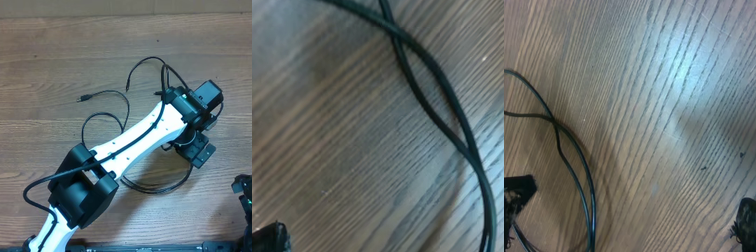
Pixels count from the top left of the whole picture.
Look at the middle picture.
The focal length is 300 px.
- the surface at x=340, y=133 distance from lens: 17 cm
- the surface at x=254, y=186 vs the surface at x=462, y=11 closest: the surface at x=462, y=11
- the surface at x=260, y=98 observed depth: 16 cm
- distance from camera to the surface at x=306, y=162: 17 cm
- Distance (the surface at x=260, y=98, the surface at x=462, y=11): 11 cm
